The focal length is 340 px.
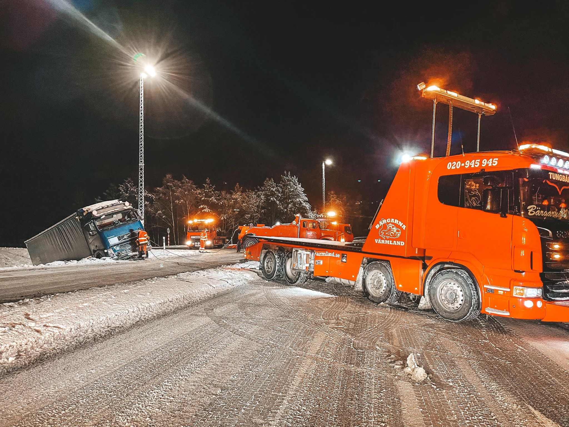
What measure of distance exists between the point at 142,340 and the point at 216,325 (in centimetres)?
131

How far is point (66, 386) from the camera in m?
3.80

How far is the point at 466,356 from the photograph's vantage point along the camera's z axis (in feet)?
15.9

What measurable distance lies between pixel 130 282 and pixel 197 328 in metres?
4.70

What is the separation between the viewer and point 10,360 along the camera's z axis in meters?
4.50

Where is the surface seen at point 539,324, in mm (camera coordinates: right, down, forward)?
(4962, 2158, 6598)

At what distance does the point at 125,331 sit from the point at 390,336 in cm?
451

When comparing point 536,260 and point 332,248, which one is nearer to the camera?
point 536,260

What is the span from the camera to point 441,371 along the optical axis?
429cm

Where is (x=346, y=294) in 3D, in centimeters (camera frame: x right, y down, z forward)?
(172, 224, 941)

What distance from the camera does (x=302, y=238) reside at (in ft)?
50.3

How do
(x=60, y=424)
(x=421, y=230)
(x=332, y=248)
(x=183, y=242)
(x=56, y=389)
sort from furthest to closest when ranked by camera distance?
1. (x=183, y=242)
2. (x=332, y=248)
3. (x=421, y=230)
4. (x=56, y=389)
5. (x=60, y=424)

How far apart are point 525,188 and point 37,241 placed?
20.2 metres

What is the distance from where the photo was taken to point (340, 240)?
14.4 m

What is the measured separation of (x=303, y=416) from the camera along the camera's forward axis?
3.22m

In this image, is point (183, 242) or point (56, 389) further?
point (183, 242)

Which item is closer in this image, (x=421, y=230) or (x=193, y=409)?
(x=193, y=409)

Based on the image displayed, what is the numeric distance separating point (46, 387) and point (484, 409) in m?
4.67

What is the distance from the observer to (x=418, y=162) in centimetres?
768

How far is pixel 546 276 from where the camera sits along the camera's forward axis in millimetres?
5859

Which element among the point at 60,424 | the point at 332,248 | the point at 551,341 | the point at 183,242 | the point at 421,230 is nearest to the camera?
the point at 60,424

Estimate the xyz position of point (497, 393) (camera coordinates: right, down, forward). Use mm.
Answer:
(2360, 1991, 3756)

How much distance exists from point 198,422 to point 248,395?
0.65m
